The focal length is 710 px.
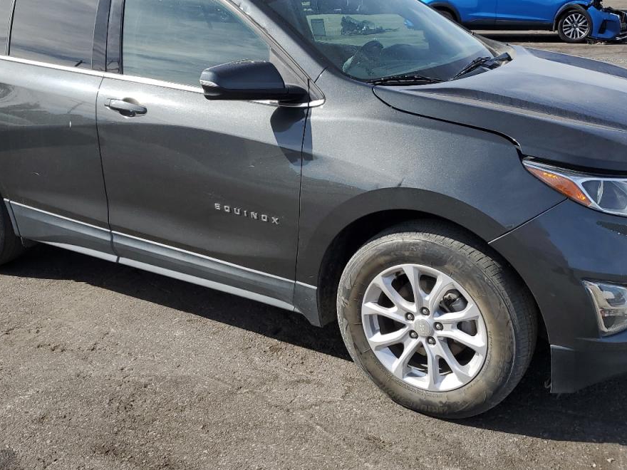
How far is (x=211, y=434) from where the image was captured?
282 centimetres

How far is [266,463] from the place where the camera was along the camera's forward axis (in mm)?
2647

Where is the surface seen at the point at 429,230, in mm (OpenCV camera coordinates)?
(437, -19, 2667)

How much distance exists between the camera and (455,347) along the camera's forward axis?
2780mm

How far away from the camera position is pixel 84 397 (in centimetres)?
308

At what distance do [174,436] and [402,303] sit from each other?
104 cm

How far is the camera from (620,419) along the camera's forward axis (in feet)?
9.35

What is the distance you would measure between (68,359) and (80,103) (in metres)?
1.24

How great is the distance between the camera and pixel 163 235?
3.39 metres

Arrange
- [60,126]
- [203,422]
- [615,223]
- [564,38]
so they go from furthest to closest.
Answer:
[564,38], [60,126], [203,422], [615,223]

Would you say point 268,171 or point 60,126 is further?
point 60,126

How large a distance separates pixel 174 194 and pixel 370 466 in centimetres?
147

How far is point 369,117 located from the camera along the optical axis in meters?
2.74

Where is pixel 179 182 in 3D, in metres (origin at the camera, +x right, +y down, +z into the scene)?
(-0.61, -0.24, 3.21)

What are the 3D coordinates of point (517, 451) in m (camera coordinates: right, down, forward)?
(0.76, 0.81, 2.68)

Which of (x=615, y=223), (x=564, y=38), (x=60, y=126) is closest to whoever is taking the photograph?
(x=615, y=223)

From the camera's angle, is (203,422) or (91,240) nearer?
(203,422)

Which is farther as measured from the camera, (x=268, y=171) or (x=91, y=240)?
(x=91, y=240)

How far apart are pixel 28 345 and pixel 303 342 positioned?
137cm

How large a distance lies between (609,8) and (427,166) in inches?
542

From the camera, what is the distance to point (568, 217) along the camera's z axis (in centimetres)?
241

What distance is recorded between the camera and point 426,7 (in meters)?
4.07

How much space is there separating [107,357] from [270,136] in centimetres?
136
